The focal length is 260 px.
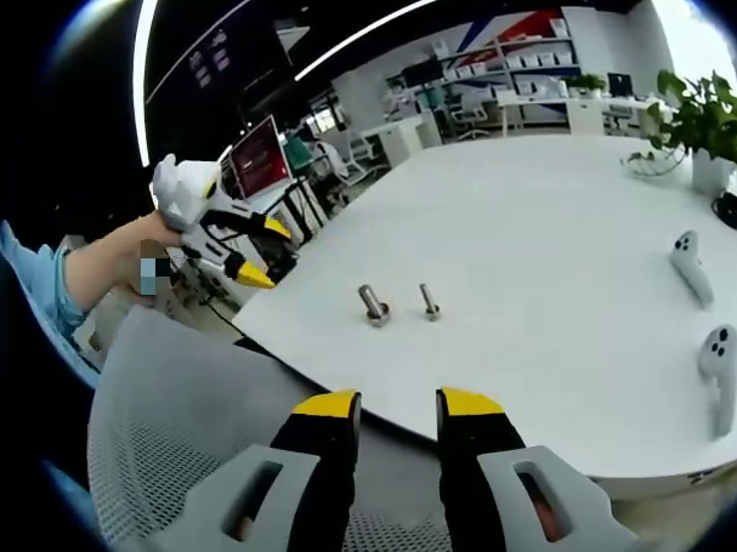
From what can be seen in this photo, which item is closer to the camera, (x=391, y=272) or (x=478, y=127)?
(x=391, y=272)

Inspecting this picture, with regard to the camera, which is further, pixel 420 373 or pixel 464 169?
pixel 464 169

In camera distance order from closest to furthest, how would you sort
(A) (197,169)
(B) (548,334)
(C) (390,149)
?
(A) (197,169)
(B) (548,334)
(C) (390,149)

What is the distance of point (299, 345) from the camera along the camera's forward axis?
0.427 metres

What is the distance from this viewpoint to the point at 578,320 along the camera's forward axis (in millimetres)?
227

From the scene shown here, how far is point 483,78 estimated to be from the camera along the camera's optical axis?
3470mm

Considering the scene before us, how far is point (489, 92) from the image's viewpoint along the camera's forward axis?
358.7 centimetres

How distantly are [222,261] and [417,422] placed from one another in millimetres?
285

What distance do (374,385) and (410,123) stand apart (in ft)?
12.203

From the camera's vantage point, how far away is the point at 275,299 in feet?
1.969

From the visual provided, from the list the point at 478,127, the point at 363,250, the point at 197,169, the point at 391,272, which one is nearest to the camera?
the point at 197,169

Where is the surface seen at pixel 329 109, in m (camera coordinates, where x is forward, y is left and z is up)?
(4.827, 0.927, 3.702)

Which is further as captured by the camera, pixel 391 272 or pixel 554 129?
pixel 554 129

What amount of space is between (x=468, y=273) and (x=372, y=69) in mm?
5610

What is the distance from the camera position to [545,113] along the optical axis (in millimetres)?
3073

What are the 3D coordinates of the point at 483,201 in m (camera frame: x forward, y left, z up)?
(0.531, -0.263, 0.172)

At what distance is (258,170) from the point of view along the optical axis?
83.1cm

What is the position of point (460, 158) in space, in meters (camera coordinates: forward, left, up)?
(0.858, -0.344, 0.450)

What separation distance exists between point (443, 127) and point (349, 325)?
4.270 metres

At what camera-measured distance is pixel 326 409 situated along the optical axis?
0.090 m

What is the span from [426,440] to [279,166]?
0.833 m

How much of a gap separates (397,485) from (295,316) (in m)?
0.379

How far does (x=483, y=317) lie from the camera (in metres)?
0.305
